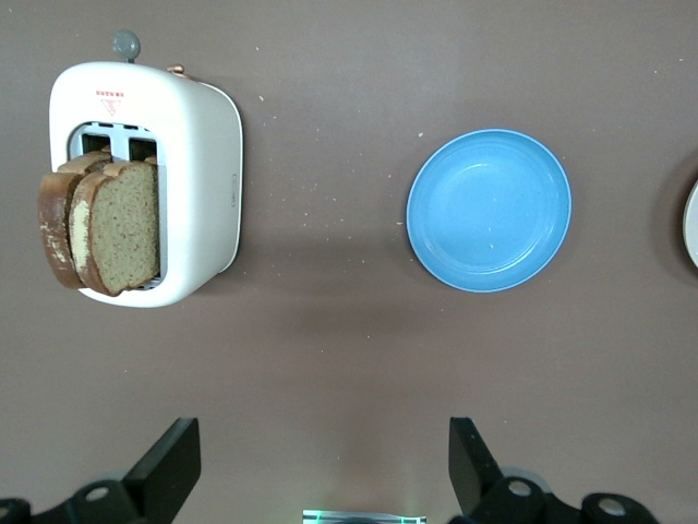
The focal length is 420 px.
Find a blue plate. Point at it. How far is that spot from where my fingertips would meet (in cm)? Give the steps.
Where the fingertips would meet: pixel (326, 426), depth ≈ 16.4 cm
Blue plate: pixel (488, 210), depth ≈ 52.5 cm
Forward = object depth − fingertip depth = 52.5 − 16.4 = 36.1 cm
Right of the fingertips ≈ 17.9 cm
Down from the fingertips ≈ -13.3 cm
Total distance = √(forward² + right² + down²) = √(36.1² + 17.9² + (-13.3)²) = 42.4 cm
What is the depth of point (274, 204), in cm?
53.5
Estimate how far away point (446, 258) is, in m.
0.539
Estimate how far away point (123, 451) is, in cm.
64.5
